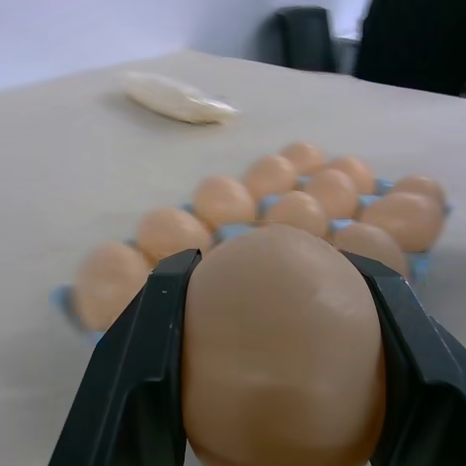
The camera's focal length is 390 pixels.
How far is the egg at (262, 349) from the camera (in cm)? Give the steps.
Physical size ≈ 3.4 cm
Opposite edges: (185, 349), (381, 349)
Apparent size = 381 − 185 = 196 px
Depth = focal length × physical size ÷ apparent size = 390 × 3.4 ÷ 196 = 6.8 cm
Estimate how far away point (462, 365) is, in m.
0.061
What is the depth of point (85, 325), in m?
0.184
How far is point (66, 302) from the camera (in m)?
0.195
